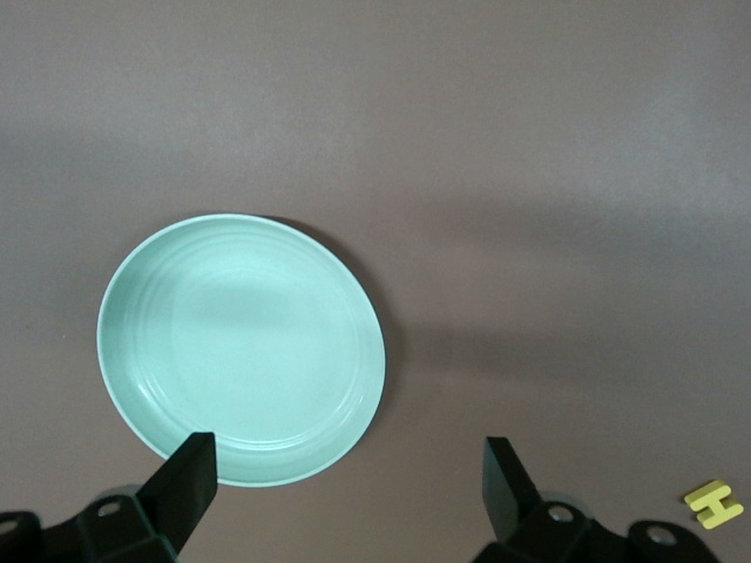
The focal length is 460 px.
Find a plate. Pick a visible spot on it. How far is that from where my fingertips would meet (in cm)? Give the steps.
Where the fingertips would meet: pixel (350, 458), depth ≈ 16.4 cm
Plate: pixel (238, 333), depth ≈ 32.9 cm
Ahead = object depth - fingertip depth = 32.9 - 16.4 = 16.5 cm
Right of the fingertips ≈ -9.1 cm
Down from the fingertips ≈ -2.8 cm
Total distance = √(ahead² + right² + down²) = √(16.5² + (-9.1)² + (-2.8)²) = 19.0 cm
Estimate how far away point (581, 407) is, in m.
0.339
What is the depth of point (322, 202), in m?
0.309
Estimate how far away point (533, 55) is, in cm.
28.3
